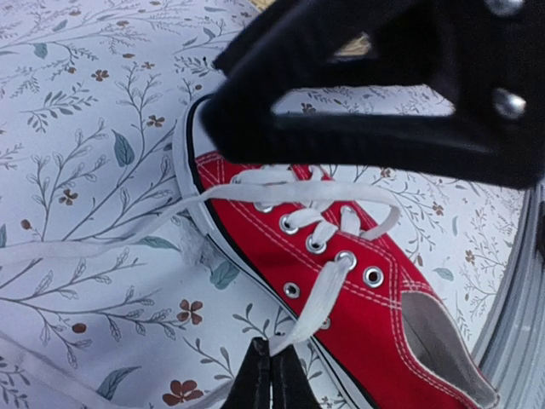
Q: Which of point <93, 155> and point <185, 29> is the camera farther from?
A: point <185, 29>
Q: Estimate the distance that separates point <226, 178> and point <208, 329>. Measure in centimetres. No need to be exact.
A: 8 centimetres
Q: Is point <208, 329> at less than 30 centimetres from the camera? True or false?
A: true
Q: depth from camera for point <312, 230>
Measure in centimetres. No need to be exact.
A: 14 centimetres
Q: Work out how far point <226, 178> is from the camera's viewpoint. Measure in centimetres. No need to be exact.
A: 15 centimetres
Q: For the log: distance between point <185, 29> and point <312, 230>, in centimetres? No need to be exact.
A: 28 centimetres
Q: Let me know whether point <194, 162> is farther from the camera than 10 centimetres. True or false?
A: true
